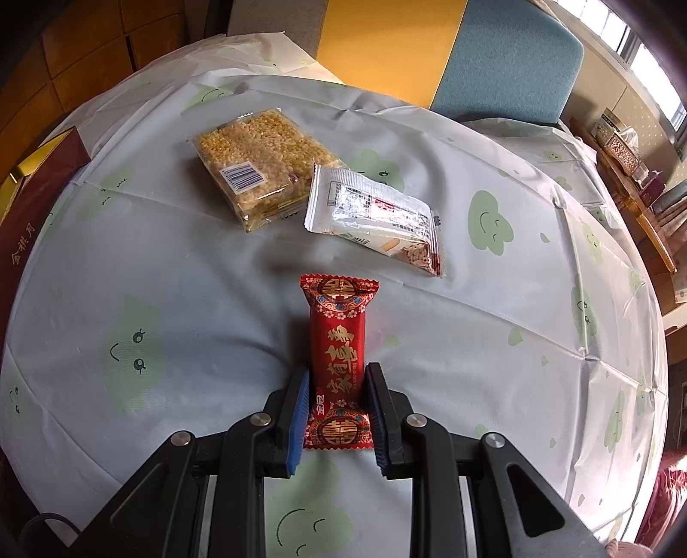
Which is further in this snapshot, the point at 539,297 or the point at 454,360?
the point at 539,297

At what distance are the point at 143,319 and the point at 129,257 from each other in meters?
0.047

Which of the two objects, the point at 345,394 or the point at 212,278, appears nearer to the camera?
the point at 345,394

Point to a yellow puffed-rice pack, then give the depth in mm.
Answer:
(262, 159), 144 mm

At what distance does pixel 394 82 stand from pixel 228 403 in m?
0.841

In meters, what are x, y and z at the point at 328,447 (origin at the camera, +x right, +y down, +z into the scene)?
(-0.004, 0.065, 0.104)

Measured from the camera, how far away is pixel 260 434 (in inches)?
2.82

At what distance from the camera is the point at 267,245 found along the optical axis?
14.4cm

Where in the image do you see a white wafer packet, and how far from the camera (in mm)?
(378,215), 139 mm

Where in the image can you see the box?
(30, 215)

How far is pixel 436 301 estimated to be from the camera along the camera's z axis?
0.144 metres

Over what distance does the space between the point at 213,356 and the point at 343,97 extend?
0.899 ft

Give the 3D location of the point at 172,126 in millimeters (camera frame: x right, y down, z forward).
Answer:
(-163, -172, 180)

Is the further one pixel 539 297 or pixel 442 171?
pixel 442 171

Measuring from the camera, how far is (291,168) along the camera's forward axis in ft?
0.470

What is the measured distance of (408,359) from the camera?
0.129m

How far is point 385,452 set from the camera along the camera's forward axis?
6.9cm

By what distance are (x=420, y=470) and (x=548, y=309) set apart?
17.1cm

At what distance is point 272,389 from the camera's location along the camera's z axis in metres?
0.115

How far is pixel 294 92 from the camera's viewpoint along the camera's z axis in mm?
215
